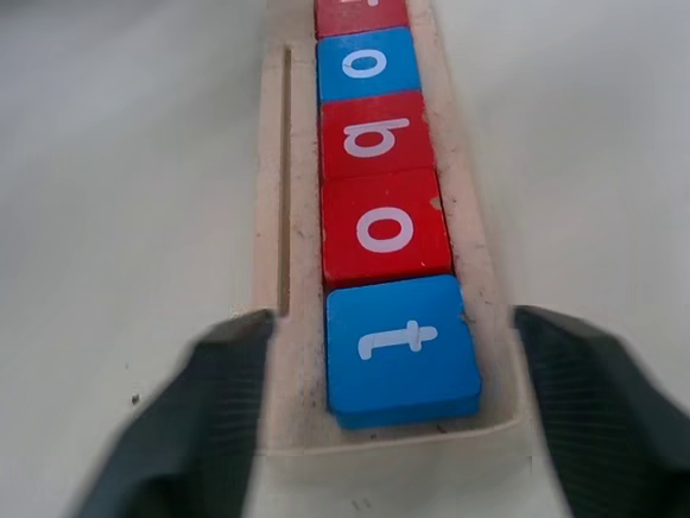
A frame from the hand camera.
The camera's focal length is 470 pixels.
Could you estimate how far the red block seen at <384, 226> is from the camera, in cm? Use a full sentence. From where the picture was taken, the red block seen at <384, 226> is about 11.5 centimeters away.
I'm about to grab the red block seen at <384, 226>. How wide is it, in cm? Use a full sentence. The real width of the red block seen at <384, 226> is roughly 3.0 centimeters.
